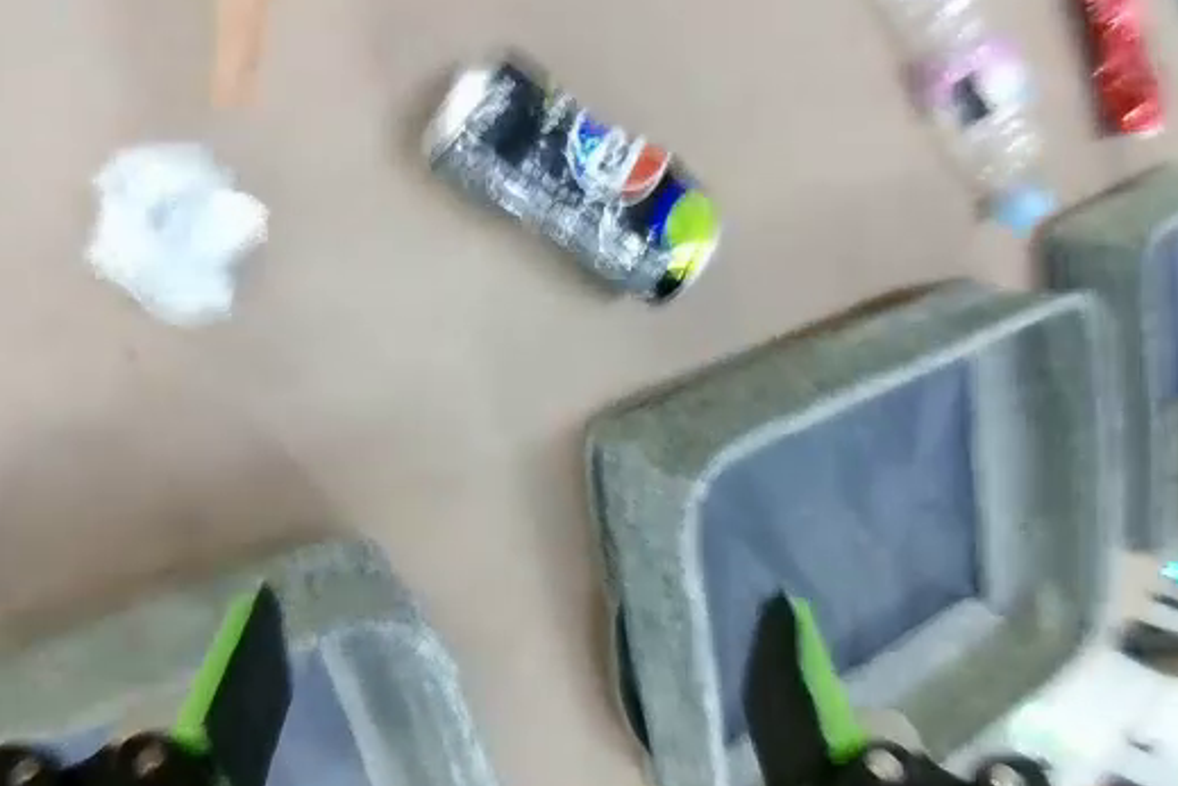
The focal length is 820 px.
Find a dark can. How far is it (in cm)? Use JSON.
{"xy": [509, 137], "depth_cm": 27.3}
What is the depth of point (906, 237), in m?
0.391
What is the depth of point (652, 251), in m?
0.294
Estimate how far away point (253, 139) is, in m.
0.290
